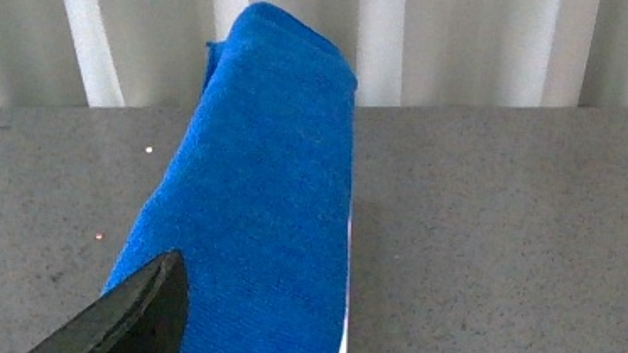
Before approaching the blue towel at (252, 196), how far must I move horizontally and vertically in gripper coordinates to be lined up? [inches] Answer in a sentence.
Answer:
Shift 2.7 in left and 3.7 in down.
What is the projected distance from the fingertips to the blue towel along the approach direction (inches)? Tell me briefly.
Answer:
Around 6.2 in forward.
